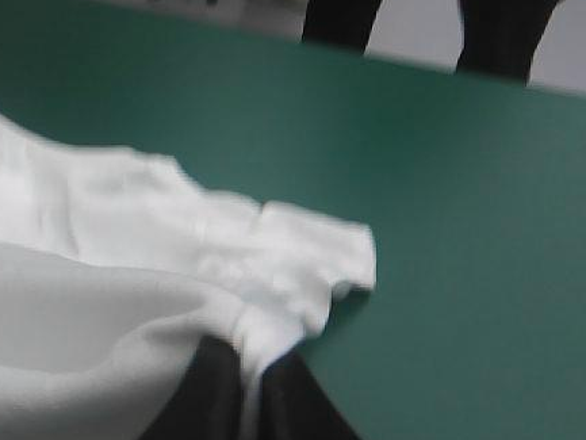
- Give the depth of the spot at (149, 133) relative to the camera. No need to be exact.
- Approx. 23 inches
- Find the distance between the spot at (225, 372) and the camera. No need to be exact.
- Approx. 4 inches
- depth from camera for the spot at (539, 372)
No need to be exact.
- Approx. 20 inches
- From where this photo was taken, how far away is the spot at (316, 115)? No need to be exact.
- Approx. 24 inches
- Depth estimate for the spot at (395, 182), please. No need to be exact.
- Approx. 23 inches
